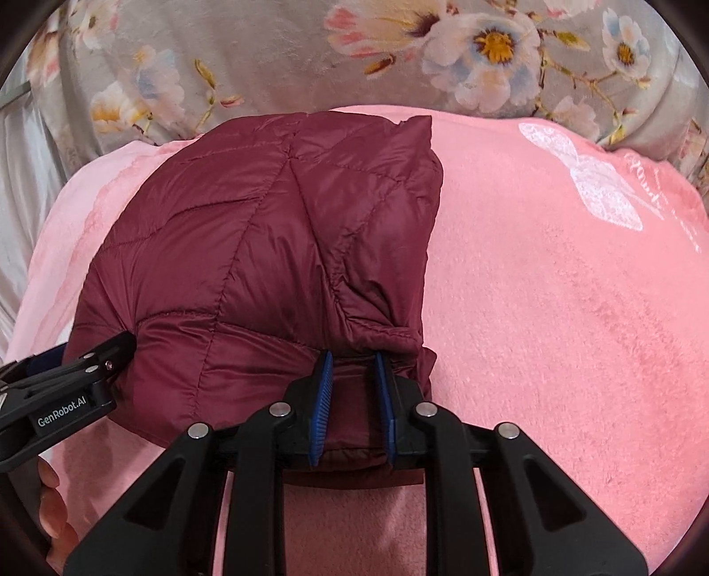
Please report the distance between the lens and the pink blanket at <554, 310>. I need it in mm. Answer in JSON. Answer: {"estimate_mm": 140}
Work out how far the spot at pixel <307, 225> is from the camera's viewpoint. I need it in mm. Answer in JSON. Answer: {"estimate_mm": 112}
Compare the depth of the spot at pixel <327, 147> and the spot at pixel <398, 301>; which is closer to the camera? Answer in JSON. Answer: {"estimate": "spot at pixel <398, 301>"}
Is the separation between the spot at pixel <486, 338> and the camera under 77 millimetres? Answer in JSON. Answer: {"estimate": false}
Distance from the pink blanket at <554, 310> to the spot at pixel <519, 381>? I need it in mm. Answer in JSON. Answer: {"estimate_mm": 60}
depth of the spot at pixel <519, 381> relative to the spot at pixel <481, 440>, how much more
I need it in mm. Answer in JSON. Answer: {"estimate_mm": 53}
